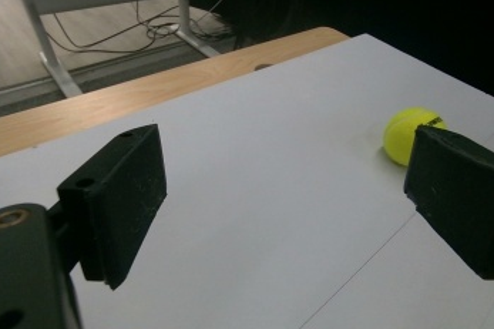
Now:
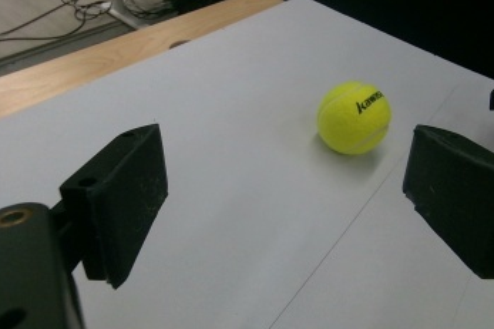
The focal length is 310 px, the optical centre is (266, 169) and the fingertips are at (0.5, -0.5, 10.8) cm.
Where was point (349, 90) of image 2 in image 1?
[415, 113]
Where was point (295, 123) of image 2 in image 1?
[362, 139]
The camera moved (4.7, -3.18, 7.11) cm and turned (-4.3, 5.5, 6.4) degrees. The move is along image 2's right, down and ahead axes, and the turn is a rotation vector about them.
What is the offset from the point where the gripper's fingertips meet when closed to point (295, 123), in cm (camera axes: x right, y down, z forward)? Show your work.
Same point in image 1: (362, 139)
Lens distortion: small
Without the rotation = (362, 139) rotated by (4.3, -5.5, -6.4) degrees = (326, 108)
Parallax in x = 326 - 295 = 31 px
Pixels from centre = 326 - 266 = 60 px
Depth = (focal length * move right - pixels from centre * move ahead) / parallax = (310 * 4.7 - 60 * 7.11) / 31 = (1457 - 426.6) / 31 = 1030.4 / 31 = 33.2 cm
Right of the camera = (x - centre x) * depth / focal length = (295 - 266) * 33.2 / 310 = 3.1 cm
Down from the camera = (y - centre y) * depth / focal length = (123 - 169) * 33.2 / 310 = -4.9 cm
From the fingertips = (right, down, depth) - fingertips = (3.1, -4.9, 33.2) - (0.5, -0.5, 10.8) = (2.6, -4.4, 22.4) cm
Between the fingers? no
